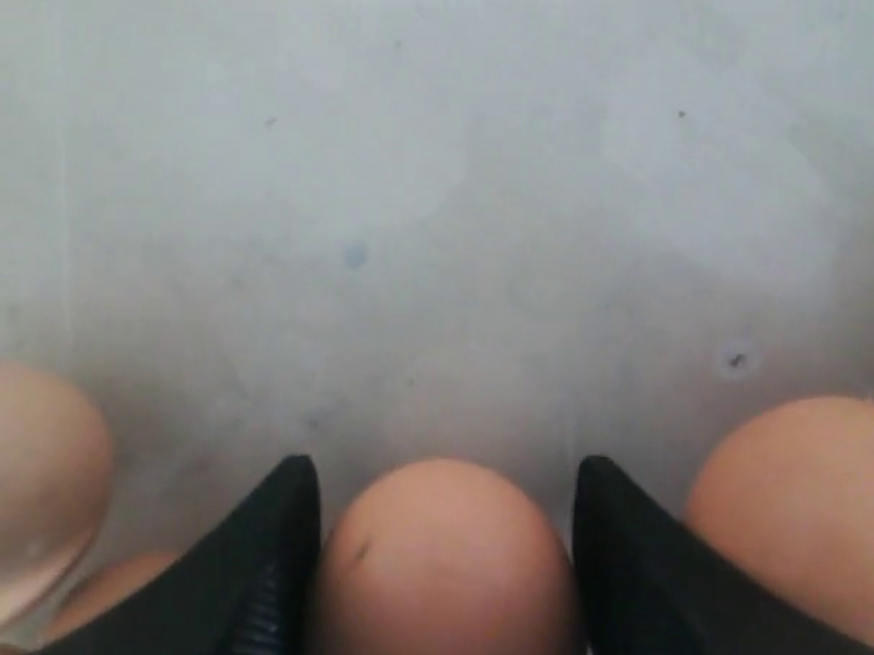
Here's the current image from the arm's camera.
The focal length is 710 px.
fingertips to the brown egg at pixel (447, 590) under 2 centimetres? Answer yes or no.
No.
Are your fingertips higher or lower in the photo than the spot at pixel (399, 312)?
Lower.
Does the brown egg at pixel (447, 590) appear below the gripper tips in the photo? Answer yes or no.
Yes.
